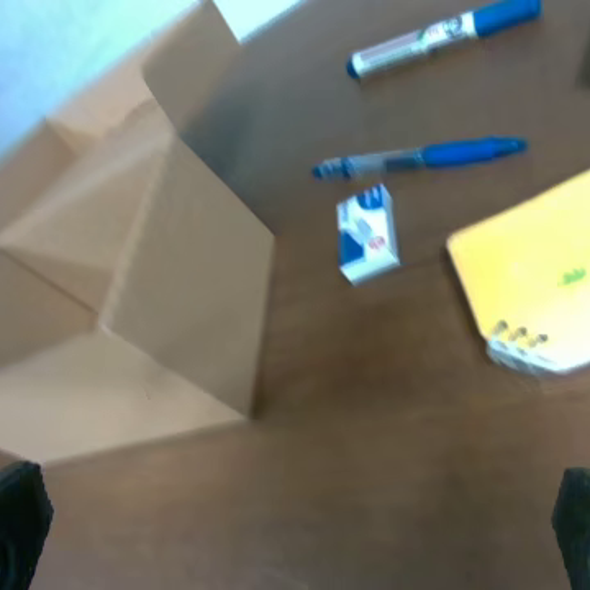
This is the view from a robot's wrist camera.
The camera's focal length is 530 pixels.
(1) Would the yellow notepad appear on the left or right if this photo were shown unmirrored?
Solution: right
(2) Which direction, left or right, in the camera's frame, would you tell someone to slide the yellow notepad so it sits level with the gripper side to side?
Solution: left
